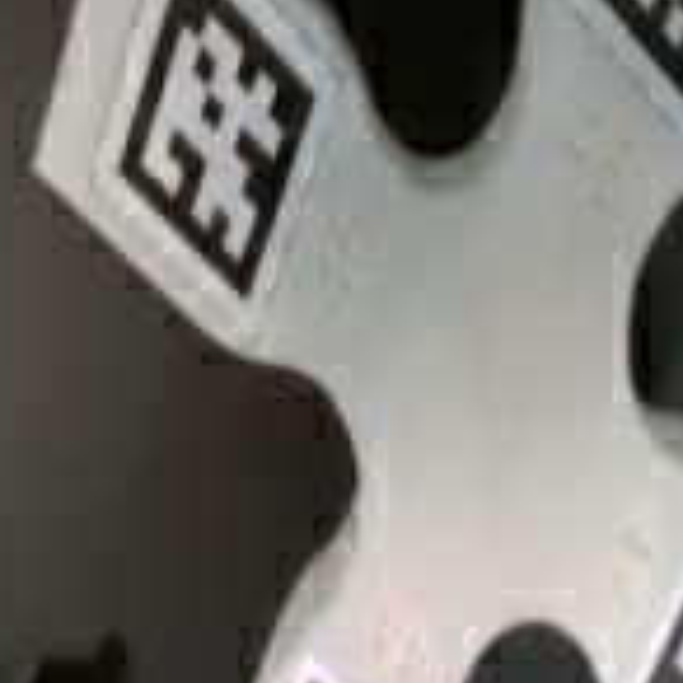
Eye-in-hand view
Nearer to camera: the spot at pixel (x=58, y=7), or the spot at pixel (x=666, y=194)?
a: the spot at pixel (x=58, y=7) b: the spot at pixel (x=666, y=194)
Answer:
b
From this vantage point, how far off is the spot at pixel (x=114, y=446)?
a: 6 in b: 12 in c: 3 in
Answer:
a
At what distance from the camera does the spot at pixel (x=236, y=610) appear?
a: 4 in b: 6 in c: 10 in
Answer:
b
